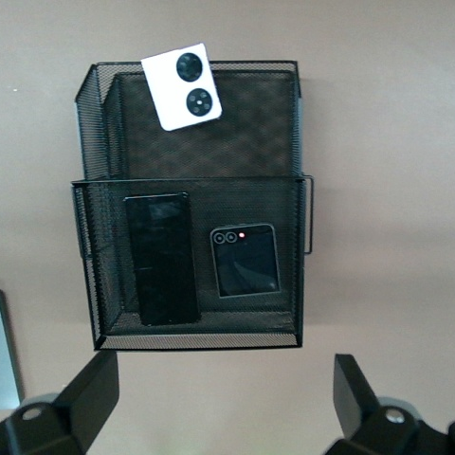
### What width must the gripper clear to close on the lilac-white phone at pixel (182, 85)? No need to be exact. Reply in plain English.
Probably around 73 millimetres.

### The slab phone at pixel (161, 258) — how long is it? No need to be exact. Reply in plain English.
About 153 millimetres.

### Tell me how wide the black flip phone at pixel (245, 261) is. No need to be exact. Reply in plain English.
Close to 67 millimetres.

### how wide is the slab phone at pixel (161, 258), more than 100 millimetres? Reply YES or NO.
NO

### The rack is how far from the camera? No need to be exact. Reply in plain English.
Somewhere near 413 millimetres.

